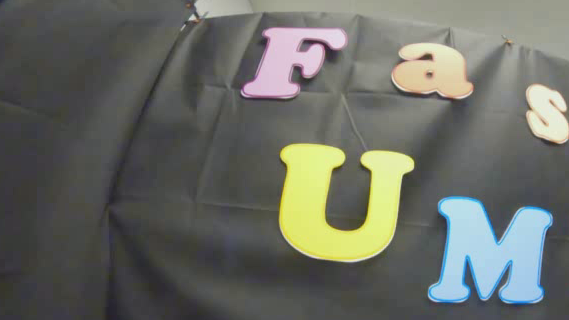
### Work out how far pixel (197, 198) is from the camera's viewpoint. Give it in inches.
33.1 in

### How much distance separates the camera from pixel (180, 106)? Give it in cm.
95.6 cm

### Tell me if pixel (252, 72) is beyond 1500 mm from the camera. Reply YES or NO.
NO

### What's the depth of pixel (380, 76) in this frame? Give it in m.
0.933 m

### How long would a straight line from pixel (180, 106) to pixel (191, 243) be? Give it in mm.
465 mm

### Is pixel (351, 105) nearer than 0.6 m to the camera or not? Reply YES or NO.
NO

